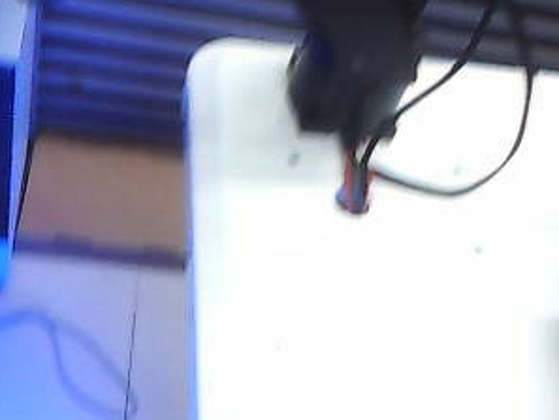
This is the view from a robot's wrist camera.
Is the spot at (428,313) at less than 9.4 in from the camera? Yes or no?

no

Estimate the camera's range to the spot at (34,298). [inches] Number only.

47.7

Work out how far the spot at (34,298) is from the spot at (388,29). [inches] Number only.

37.7

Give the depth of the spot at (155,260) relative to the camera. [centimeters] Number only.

126.2

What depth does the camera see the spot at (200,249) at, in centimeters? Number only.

40.5

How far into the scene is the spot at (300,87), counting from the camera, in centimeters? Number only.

44.3

